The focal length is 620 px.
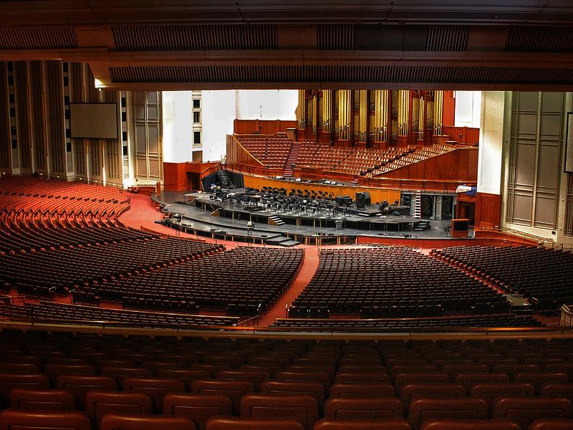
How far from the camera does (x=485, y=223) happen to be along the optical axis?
2430 centimetres

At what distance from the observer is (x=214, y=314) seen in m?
13.4

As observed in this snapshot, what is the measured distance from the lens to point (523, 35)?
1057 centimetres

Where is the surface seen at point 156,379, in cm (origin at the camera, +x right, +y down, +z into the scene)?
(-88, 111, 416)

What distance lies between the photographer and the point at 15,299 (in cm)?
1405

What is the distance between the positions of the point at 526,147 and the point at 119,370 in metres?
21.1

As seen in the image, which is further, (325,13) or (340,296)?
(340,296)

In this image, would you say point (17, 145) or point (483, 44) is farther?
point (17, 145)

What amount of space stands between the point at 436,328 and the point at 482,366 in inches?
171

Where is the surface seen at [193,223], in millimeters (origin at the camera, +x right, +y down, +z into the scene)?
(-4003, 355, 26607)

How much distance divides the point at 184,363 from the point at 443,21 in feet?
23.2

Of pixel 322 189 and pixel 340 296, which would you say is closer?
pixel 340 296

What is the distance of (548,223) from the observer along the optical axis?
73.9ft

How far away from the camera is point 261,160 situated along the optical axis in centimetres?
3280

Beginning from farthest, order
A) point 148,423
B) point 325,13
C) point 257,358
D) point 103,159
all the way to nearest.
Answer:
point 103,159 > point 325,13 > point 257,358 > point 148,423

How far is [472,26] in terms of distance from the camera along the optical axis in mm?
10447

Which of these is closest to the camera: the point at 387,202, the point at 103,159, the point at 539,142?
the point at 539,142

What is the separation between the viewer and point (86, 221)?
25147 mm

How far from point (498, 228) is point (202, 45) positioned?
16646 mm

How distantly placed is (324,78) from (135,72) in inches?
143

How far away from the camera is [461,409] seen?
11.0ft

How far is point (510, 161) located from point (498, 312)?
11428 millimetres

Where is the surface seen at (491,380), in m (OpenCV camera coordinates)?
(1.59, 1.29, 4.81)
